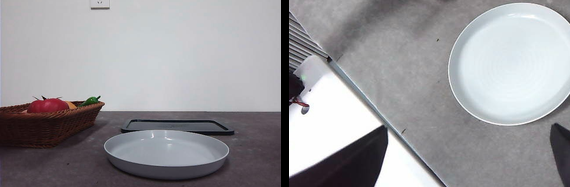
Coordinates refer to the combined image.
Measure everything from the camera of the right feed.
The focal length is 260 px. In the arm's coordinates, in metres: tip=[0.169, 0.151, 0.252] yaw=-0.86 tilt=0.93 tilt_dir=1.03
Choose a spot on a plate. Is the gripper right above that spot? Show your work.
Plate: at (514, 61)
Where the gripper would land: (544, 181)
Error right in the picture ≈ -0.020 m
Error up in the picture ≈ 0.158 m
Picture right, in the arm's axes = (cos(yaw), sin(yaw)) = (cos(-0.86), sin(-0.86)) = (0.652, -0.758)
Picture up, in the arm's axes = (-sin(yaw), cos(yaw)) = (0.758, 0.652)
Move = error right * picture right + error up * picture up = -0.020 * (0.652, -0.758) + 0.158 * (0.758, 0.652) = (0.107, 0.118) m
Target = tip + move = (0.169, 0.151) + (0.107, 0.118) = (0.276, 0.269) m
Distance to move = sqrt(0.107^2 + 0.118^2) = 0.159 m
Lined up (within 0.02 m)? 0.159 >= 0.02, so no
